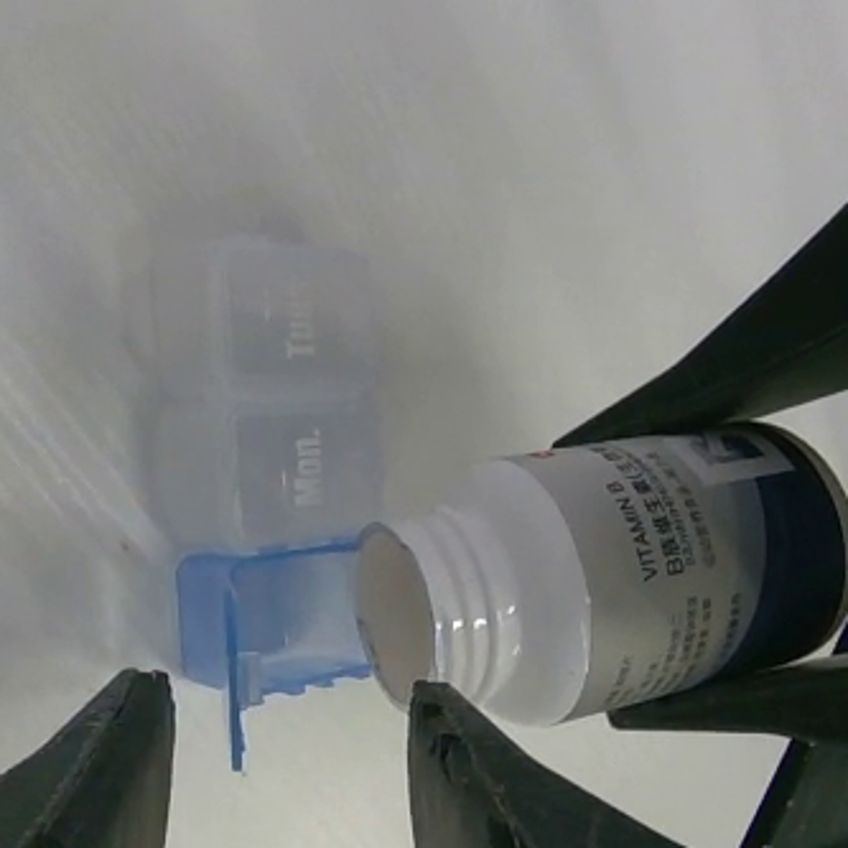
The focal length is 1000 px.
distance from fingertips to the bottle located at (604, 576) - 2 inches
